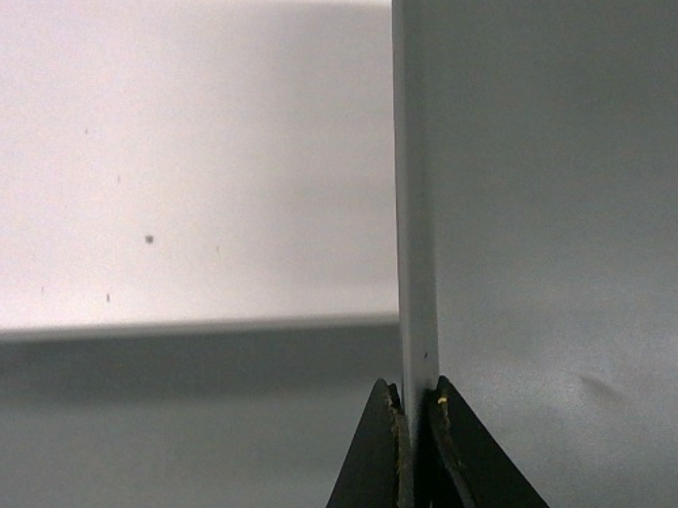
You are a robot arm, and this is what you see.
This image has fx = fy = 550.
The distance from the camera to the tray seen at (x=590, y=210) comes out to 0.12 metres.
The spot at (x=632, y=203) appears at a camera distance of 0.12 metres.
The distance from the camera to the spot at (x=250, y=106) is 0.26 metres.
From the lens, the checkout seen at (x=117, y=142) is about 0.25 metres away.
